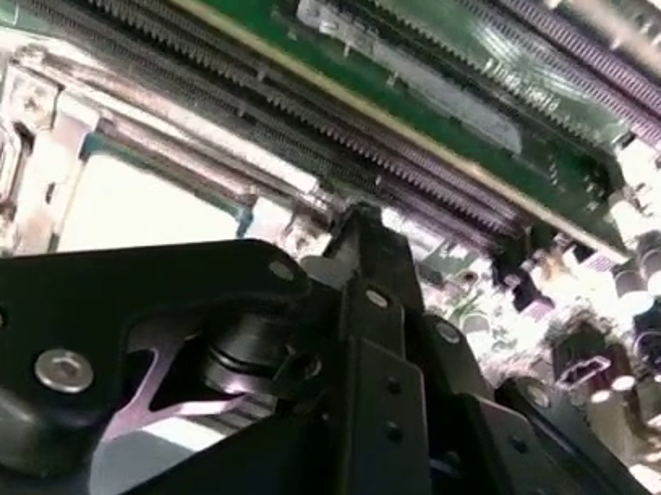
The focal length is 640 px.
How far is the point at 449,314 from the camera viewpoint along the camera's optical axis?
183 millimetres

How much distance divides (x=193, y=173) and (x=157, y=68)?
2.6 cm

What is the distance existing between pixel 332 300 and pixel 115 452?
0.477 ft

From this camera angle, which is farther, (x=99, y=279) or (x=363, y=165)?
(x=363, y=165)

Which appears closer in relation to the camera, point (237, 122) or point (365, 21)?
point (365, 21)

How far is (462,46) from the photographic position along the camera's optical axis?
0.129 metres

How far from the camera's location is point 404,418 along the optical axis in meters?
0.086

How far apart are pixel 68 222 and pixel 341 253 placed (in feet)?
0.237

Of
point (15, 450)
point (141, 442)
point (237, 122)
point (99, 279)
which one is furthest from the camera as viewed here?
point (141, 442)

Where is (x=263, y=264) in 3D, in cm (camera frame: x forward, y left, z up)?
(11.4, 1.2, -0.3)

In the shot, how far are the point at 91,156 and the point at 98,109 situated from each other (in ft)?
0.038

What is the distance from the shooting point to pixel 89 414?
70 mm

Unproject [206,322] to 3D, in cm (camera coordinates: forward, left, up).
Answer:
(10.4, 2.0, -1.2)

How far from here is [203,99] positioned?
14.2 cm

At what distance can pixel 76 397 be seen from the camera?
0.232ft

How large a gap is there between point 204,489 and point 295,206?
96 mm

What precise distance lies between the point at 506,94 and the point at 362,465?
0.090m

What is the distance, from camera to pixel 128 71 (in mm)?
141

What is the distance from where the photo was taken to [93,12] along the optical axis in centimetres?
13.1

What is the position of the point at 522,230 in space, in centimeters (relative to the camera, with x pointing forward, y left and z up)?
(15.4, -4.6, 0.4)

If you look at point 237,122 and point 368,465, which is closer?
point 368,465

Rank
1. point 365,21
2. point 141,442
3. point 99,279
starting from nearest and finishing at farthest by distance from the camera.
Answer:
point 99,279
point 365,21
point 141,442

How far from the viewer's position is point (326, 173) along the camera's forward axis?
0.500 ft
